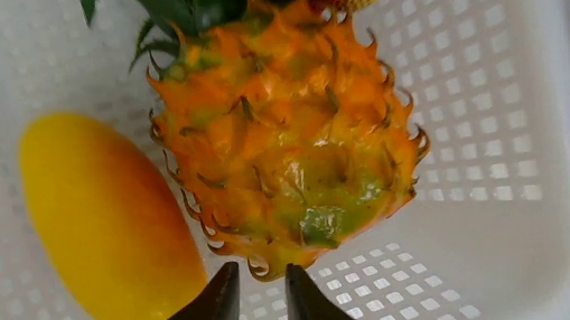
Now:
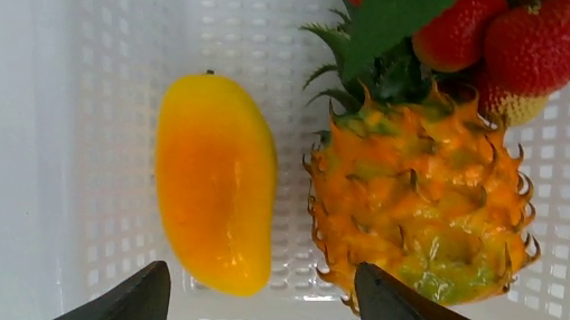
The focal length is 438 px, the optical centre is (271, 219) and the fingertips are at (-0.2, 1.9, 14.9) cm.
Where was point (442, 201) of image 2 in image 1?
[291, 121]
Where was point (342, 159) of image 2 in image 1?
[175, 115]
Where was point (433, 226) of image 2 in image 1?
[292, 152]
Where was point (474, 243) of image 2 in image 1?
[342, 155]
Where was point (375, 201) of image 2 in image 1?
[223, 149]
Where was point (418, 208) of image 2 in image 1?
[269, 139]
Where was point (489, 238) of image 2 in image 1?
[364, 144]
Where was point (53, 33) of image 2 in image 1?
out of view
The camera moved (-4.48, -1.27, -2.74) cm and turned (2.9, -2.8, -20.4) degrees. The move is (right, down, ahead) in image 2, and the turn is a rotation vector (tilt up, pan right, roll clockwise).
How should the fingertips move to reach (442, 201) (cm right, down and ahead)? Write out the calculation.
Match in image 1: (291, 121)
Lens distortion: small
Corrected for the turn = (291, 121) rotated by (-2.9, 2.8, 20.4) degrees = (341, 160)
Disparity in x = 341 - 442 = -101 px
Pixels from centre = 341 - 271 = 70 px
Depth = (focal length * move right - pixels from centre * move ahead) / disparity = (438 * (-4.48) - 70 * (-2.74)) / (-101) = (-1962.24 - (-191.8)) / (-101) = -1770.44 / (-101) = 17.5 cm
Right of the camera = (x - centre x) * depth / focal length = (442 - 271) * 17.5 / 438 = 6.8 cm
Down from the camera = (y - centre y) * depth / focal length = (201 - 219) * 17.5 / 438 = -0.7 cm
Offset = (right, down, depth) - fingertips = (6.8, -0.7, 17.5) - (-0.2, 1.9, 14.9) = (7.0, -2.6, 2.6) cm
Between the fingers? no
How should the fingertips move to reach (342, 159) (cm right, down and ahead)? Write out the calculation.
Match in image 1: (175, 115)
Lens distortion: small
Corrected for the turn = (175, 115) rotated by (-2.9, 2.8, 20.4) degrees = (235, 116)
Disparity in x = 235 - 342 = -107 px
Pixels from centre = 235 - 271 = -36 px
Depth = (focal length * move right - pixels from centre * move ahead) / disparity = (438 * (-4.48) - (-36) * (-2.74)) / (-107) = (-1962.24 - 98.64) / (-107) = -2060.88 / (-107) = 19.3 cm
Right of the camera = (x - centre x) * depth / focal length = (342 - 271) * 19.3 / 438 = 3.1 cm
Down from the camera = (y - centre y) * depth / focal length = (159 - 219) * 19.3 / 438 = -2.6 cm
Offset = (right, down, depth) - fingertips = (3.1, -2.6, 19.3) - (-0.2, 1.9, 14.9) = (3.3, -4.5, 4.4) cm
Between the fingers? no
